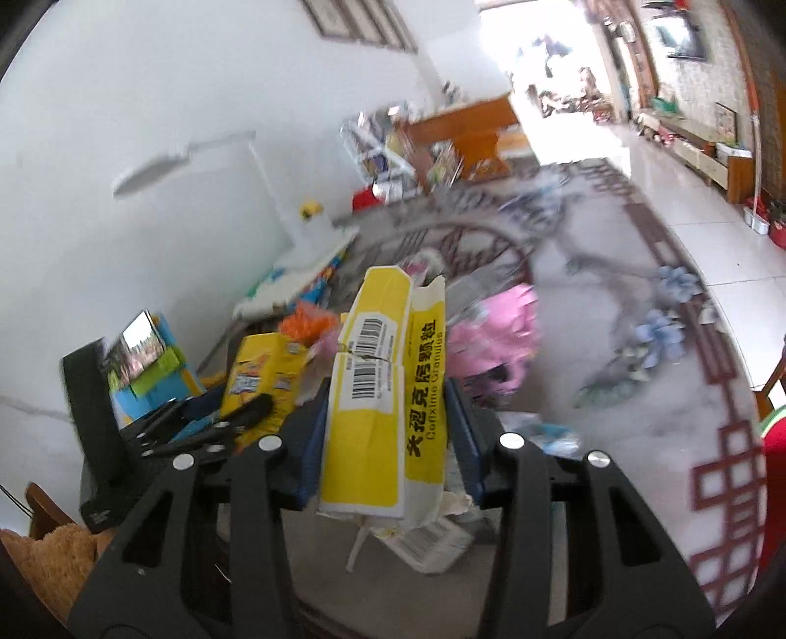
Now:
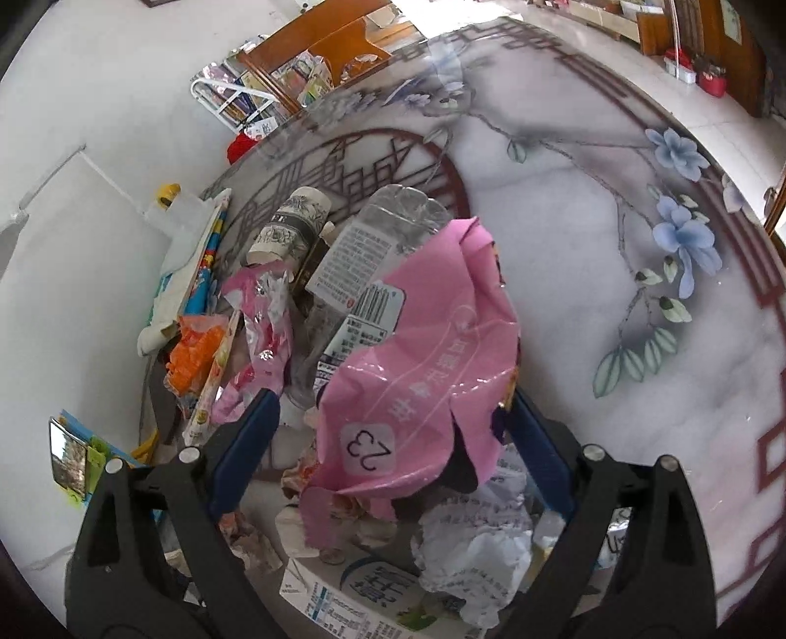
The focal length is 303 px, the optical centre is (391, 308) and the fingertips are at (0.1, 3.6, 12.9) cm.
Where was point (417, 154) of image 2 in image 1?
[509, 254]
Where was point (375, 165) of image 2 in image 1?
[479, 253]
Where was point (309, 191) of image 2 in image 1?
[432, 254]
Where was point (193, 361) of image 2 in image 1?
[305, 329]
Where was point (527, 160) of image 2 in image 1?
[575, 275]
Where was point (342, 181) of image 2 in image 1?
[453, 257]
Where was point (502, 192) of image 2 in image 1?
[553, 290]
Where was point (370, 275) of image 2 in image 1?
[466, 304]
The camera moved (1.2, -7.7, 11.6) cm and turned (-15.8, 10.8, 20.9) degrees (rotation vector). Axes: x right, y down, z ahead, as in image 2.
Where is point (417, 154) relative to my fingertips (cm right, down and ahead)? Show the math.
Match in image 1: (509, 254)
Lens distortion: too large to triangulate
Estimated depth: about 26.8 cm
Right of the camera: about 2.6 cm
Down from the camera: about -15.0 cm
From the fingertips = (right, down, depth) - fingertips = (2.6, -15.0, 26.8) - (0.1, 3.6, 12.9) = (2.5, -18.6, 13.9) cm
Between the fingers? no
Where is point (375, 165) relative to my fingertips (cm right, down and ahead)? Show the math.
Match in image 1: (479, 253)
Lens distortion: too large to triangulate
Estimated depth: about 29.5 cm
Right of the camera: about -1.7 cm
Down from the camera: about -15.1 cm
From the fingertips = (right, down, depth) - fingertips = (-1.7, -15.1, 29.5) - (0.1, 3.6, 12.9) = (-1.8, -18.7, 16.6) cm
Between the fingers? no
